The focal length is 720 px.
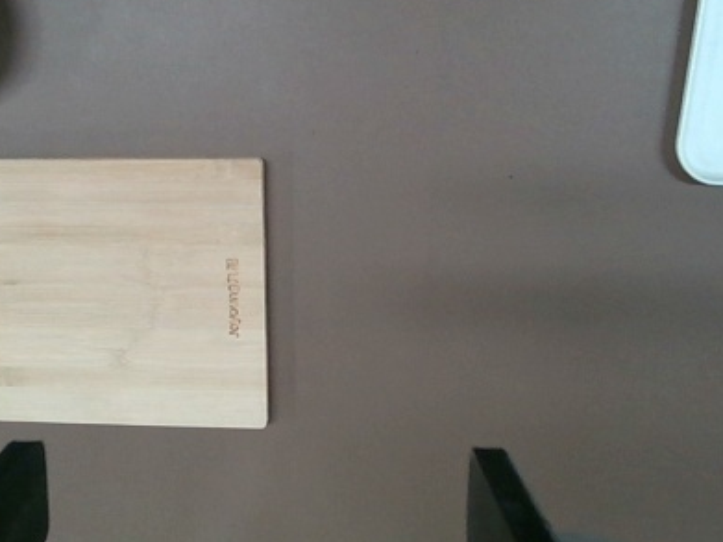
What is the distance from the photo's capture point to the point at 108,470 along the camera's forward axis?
2.163 feet

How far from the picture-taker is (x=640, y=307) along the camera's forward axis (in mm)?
630

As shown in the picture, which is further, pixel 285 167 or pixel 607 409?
pixel 607 409

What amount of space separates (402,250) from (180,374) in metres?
0.22

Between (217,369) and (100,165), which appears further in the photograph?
(217,369)

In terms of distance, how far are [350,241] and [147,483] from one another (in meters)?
0.30

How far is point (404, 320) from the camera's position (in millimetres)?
629

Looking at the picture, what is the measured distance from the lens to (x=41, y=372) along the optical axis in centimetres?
62.6

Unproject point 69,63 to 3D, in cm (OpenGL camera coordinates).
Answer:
(-24.3, 17.2, -56.6)

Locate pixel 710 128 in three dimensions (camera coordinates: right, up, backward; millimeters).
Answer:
(280, 115, -590)

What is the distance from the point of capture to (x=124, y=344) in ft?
2.03

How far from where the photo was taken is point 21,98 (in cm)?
57.2

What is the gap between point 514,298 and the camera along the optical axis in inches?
24.64

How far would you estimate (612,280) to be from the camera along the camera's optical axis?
24.55 inches

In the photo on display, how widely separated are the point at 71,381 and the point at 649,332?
506 millimetres

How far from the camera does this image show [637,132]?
593 millimetres

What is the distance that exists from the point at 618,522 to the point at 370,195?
1.223 ft

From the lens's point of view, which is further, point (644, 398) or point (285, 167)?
point (644, 398)

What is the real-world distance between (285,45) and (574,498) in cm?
47.2

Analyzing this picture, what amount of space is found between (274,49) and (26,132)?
8.77 inches

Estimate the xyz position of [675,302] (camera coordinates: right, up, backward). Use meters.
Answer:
(0.264, -0.025, -0.629)
